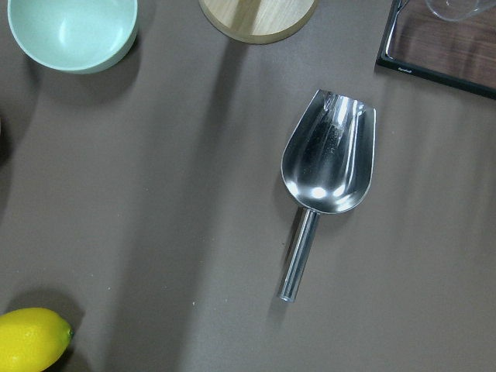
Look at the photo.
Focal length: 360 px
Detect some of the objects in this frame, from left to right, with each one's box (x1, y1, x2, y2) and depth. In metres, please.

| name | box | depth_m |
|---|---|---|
| yellow lemon | [0, 308, 73, 372] | 0.349 |
| light green bowl | [8, 0, 138, 74] | 0.417 |
| round wooden board | [199, 0, 319, 44] | 0.415 |
| metal scoop | [278, 90, 376, 302] | 0.386 |
| black tray | [377, 0, 496, 99] | 0.417 |

